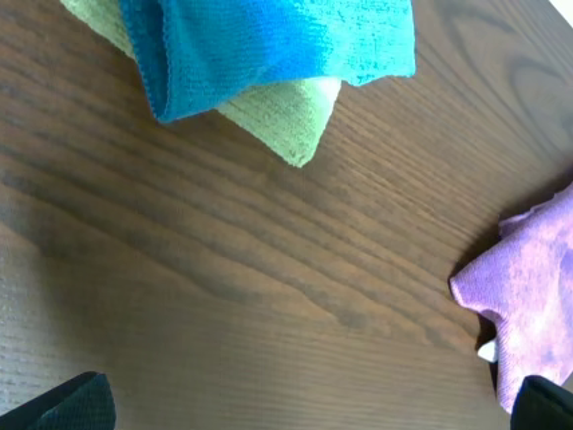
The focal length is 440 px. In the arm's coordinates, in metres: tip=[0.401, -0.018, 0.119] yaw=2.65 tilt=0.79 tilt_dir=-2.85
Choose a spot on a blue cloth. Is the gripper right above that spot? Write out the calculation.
Blue cloth: at (217, 47)
Where the gripper would land: (141, 329)
Error right in the image ~ 0.006 m
Error up in the image ~ 0.109 m
Image right, in the arm's axes = (cos(yaw), sin(yaw)) = (cos(2.65), sin(2.65)) = (-0.882, 0.472)
Image up, in the arm's axes = (-sin(yaw), cos(yaw)) = (-0.472, -0.882)
Move = error right * image right + error up * image up = 0.006 * (-0.882, 0.472) + 0.109 * (-0.472, -0.882) = (-0.057, -0.093) m
Goal = tip + move = (0.401, -0.018) + (-0.057, -0.093) = (0.344, -0.111) m
Length of the move = sqrt((-0.057)**2 + (-0.093)**2) = 0.109 m
Lined up (within 0.02 m)? 0.109 >= 0.02, so no
